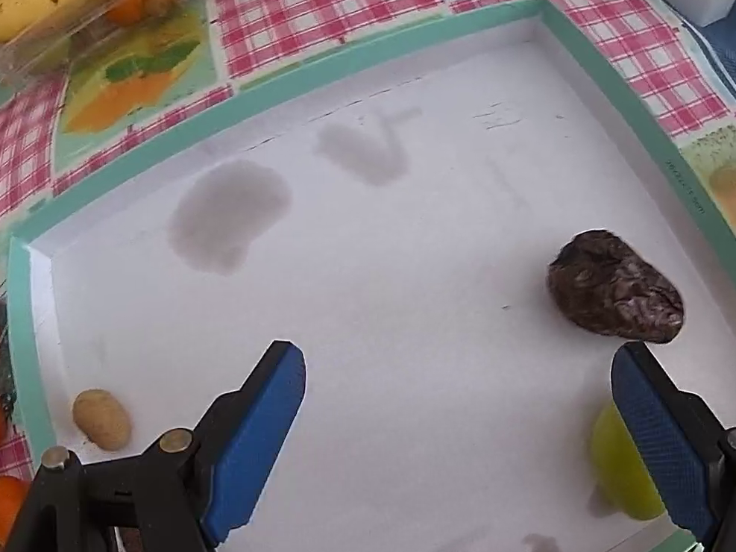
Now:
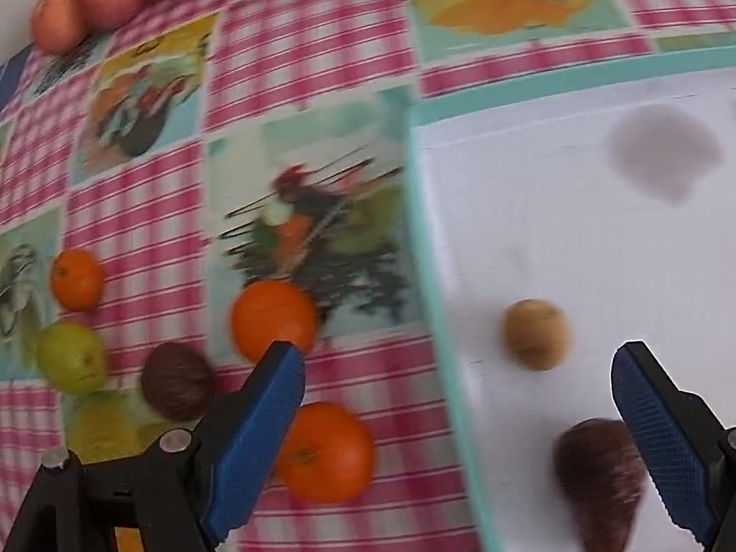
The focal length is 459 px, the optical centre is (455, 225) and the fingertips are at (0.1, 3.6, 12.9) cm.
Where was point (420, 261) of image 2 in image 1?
[14, 365]
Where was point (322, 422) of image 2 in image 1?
out of view
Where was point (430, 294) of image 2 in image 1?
[21, 392]
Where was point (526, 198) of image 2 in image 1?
[105, 290]
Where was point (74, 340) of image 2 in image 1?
out of view
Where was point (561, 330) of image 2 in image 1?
[113, 416]
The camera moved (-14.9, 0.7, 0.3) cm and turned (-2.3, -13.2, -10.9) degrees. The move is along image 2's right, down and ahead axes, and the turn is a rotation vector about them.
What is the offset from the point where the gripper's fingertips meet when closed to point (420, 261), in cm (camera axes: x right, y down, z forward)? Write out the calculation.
In image 1: (14, 365)
Lens distortion: too large to triangulate
Estimated depth ~ 15.7 cm
Right of the camera = (x - centre x) * depth / focal length = (420 - 455) * 15.7 / 459 = -1.2 cm
Down from the camera = (y - centre y) * depth / focal length = (261 - 225) * 15.7 / 459 = 1.2 cm
Offset = (right, down, depth) - fingertips = (-1.2, 1.2, 15.7) - (0.1, 3.6, 12.9) = (-1.3, -2.4, 2.8) cm
Would the fingertips close on that exact spot? no
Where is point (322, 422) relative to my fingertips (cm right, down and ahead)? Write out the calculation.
In image 1: out of view, so can't triangulate
Estimated depth ~ 14.1 cm
Right of the camera ~ -4.5 cm
Down from the camera ~ 6.7 cm
Offset = (right, down, depth) - fingertips = (-4.5, 6.7, 14.1) - (0.1, 3.6, 12.9) = (-4.6, 3.1, 1.2) cm
Would the fingertips close on that exact spot? no
